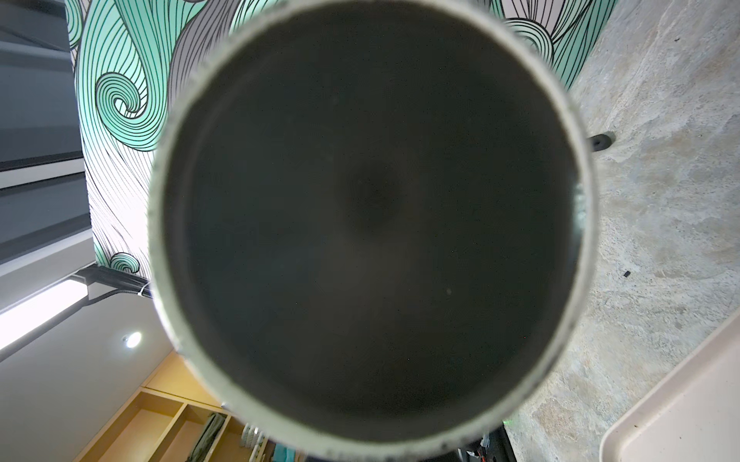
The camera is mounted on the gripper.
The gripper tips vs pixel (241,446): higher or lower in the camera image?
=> higher
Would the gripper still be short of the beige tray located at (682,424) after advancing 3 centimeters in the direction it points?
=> yes
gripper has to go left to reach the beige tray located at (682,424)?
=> no
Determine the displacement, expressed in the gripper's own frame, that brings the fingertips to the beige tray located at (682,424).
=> 23.7 centimeters right / 13.3 centimeters down / 5.2 centimeters forward
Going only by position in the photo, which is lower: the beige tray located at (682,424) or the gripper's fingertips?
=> the beige tray located at (682,424)
